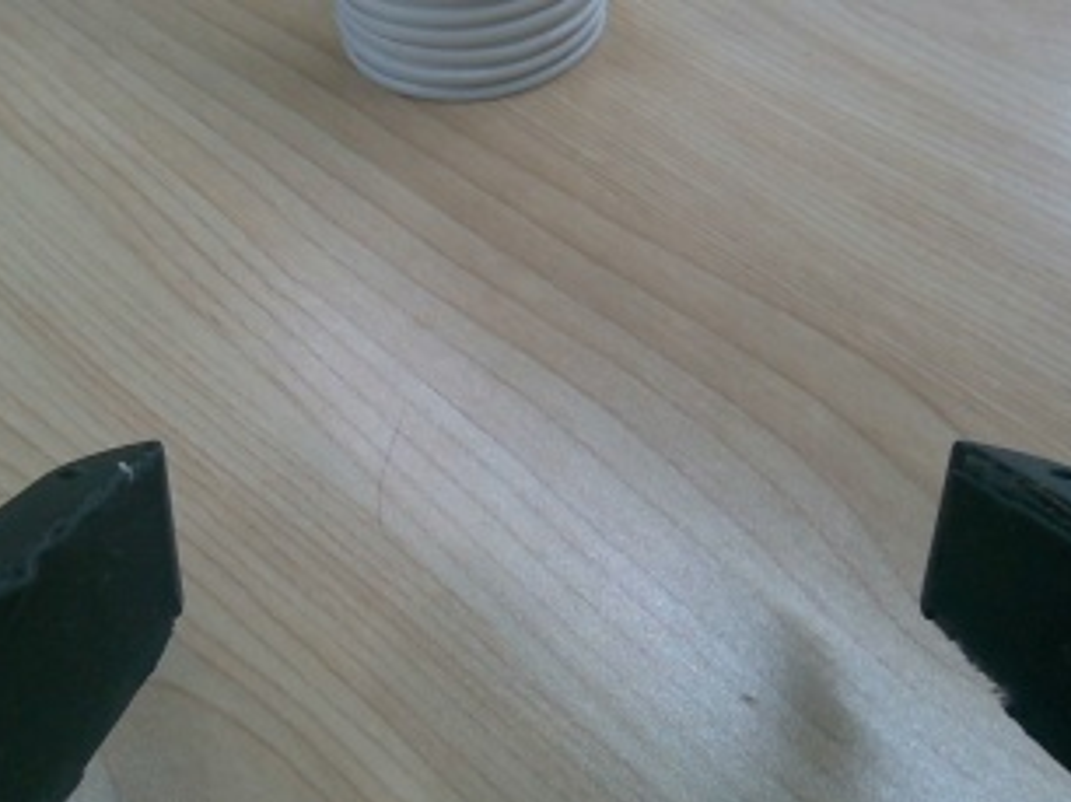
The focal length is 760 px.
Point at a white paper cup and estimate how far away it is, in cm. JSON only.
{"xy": [453, 50], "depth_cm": 17.6}
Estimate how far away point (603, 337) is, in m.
0.15
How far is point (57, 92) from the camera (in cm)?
20.4
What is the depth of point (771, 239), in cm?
15.9
